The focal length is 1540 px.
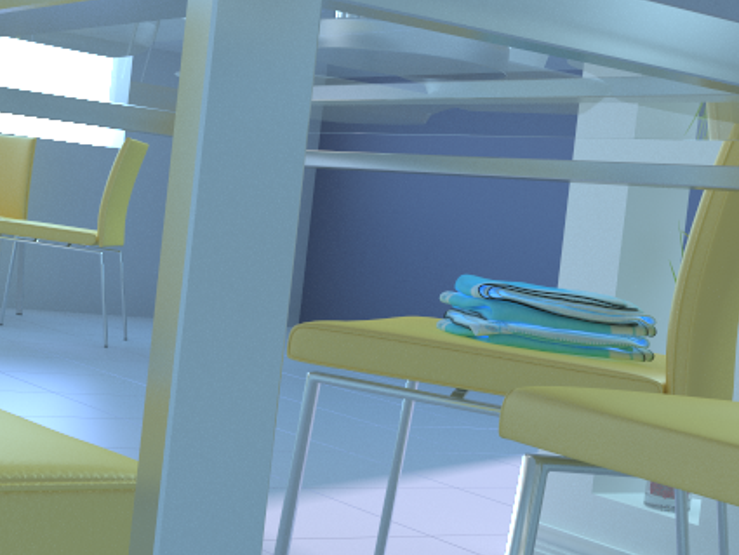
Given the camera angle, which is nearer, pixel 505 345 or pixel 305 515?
pixel 505 345

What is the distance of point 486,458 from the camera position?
349 cm

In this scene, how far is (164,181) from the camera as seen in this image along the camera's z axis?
21.9ft

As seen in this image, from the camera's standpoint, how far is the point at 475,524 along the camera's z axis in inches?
104

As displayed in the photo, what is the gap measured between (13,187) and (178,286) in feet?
18.9

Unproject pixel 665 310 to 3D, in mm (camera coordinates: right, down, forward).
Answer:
(451, 51, 2357)

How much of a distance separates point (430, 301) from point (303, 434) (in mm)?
4739

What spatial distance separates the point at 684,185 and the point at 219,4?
2.54 feet

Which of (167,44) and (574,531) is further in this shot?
(574,531)

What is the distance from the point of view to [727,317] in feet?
5.20

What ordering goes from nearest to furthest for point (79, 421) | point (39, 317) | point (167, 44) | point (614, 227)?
point (167, 44), point (614, 227), point (79, 421), point (39, 317)

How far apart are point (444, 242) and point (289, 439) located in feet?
9.60

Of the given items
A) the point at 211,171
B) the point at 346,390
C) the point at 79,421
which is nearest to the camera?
the point at 211,171

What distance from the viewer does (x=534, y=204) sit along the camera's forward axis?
583cm

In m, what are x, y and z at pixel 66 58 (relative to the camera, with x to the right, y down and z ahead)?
(-0.21, -0.16, 1.09)

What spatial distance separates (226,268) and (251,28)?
0.06 m

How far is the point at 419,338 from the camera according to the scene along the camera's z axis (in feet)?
5.12

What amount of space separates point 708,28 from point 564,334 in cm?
102

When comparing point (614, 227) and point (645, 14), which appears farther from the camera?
point (614, 227)

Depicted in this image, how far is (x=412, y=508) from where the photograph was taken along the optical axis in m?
2.74

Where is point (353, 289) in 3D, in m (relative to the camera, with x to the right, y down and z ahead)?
(-0.07, 0.05, 6.79)

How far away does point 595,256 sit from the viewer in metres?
2.34

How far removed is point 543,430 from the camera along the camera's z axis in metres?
1.09
